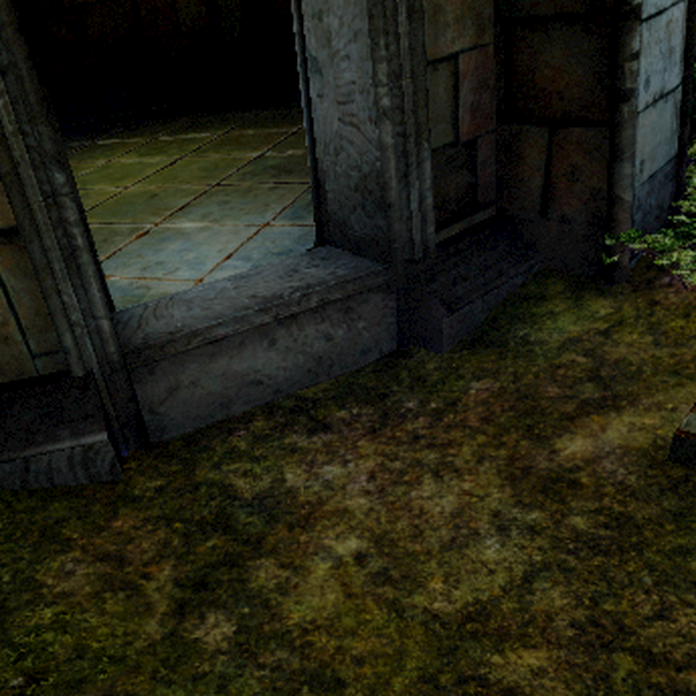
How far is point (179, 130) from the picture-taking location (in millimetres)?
9667

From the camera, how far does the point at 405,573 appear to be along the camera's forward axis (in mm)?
2435

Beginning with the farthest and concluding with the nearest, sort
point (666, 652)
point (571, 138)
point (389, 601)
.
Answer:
1. point (571, 138)
2. point (389, 601)
3. point (666, 652)

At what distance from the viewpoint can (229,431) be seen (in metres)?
3.48

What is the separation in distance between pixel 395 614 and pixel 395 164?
2.30 meters

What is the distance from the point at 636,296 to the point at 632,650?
2203 millimetres

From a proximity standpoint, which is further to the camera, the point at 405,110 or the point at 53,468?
the point at 405,110

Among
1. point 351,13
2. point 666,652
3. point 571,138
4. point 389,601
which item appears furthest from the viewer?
point 571,138

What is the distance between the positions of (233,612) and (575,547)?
1.30 m

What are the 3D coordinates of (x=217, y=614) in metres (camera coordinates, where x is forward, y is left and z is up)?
(2.26, 0.49, -0.99)

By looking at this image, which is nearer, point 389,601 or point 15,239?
point 389,601

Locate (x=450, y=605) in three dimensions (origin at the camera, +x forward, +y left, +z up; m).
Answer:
(2.28, -0.36, -0.93)

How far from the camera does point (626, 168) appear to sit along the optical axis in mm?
3686

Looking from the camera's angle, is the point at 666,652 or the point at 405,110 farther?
the point at 405,110

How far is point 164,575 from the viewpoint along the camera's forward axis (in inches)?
96.6

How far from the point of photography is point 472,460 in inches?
119

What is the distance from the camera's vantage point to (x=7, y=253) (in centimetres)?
281

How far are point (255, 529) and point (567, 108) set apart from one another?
2760 mm

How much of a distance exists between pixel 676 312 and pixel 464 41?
1.79m

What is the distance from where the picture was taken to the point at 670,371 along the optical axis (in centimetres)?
330

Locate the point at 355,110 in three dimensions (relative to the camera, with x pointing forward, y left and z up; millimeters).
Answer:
(3635, -4, 1221)

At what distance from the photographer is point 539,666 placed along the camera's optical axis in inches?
80.2

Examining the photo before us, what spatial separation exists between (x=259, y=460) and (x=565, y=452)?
1412 millimetres
